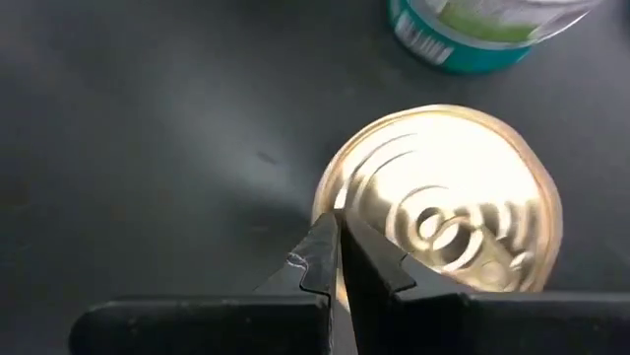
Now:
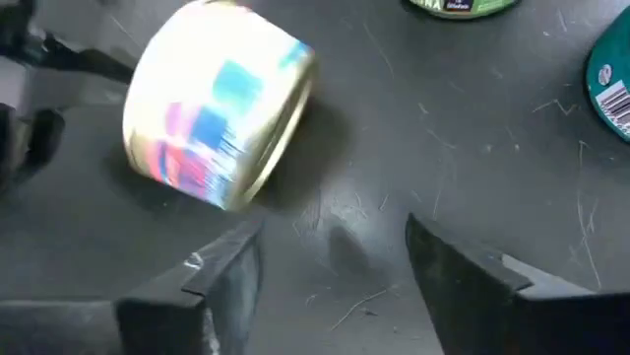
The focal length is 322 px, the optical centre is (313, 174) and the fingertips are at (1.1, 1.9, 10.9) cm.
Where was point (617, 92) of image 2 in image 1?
[406, 21]
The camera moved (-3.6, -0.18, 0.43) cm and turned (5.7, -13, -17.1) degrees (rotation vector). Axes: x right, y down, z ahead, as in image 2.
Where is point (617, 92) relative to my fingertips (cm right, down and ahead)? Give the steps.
Same point in image 1: (406, 21)
Lens distortion: small
Corrected for the turn = (406, 21) rotated by (-5.7, 13, 17.1) degrees = (527, 91)
Shift in x = 527 - 617 = -90 px
Pixels from centre = 527 - 313 = 214 px
Depth = (focal length * move right - pixels from centre * move ahead) / shift = (322 * (-3.6) - 214 * 0.43) / (-90) = (-1159.2 - 92.02) / (-90) = -1251.22 / (-90) = 13.9 cm
Right of the camera ≈ 13.3 cm
Down from the camera ≈ -3.6 cm
From the fingertips = (right, down, depth) - fingertips = (13.3, -3.6, 13.9) - (1.1, 1.9, 10.9) = (12.2, -5.5, 3.0) cm
Would the fingertips close on that exact spot? no
